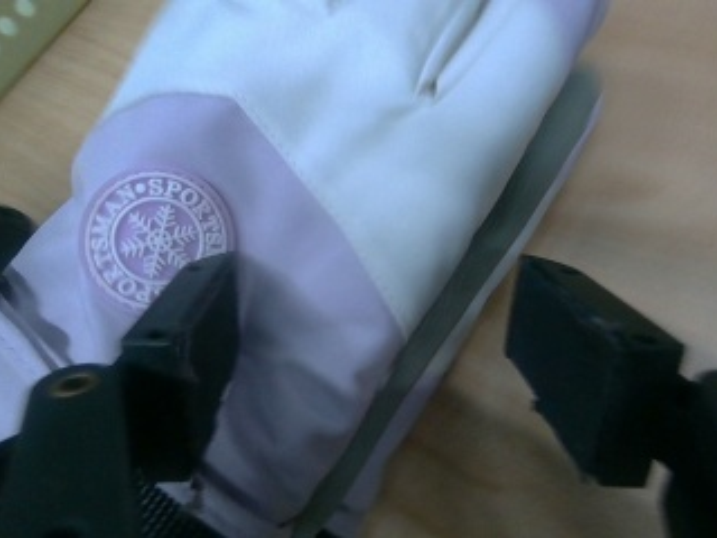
> What distance is pixel <364, 483> from the camera at?
~4.8 in
> Pixel <702, 267> farther than pixel <52, 274> by?
~1.0 in
> Can you tell if pixel <366, 492> is more than 9.8 in away from the camera?
nope
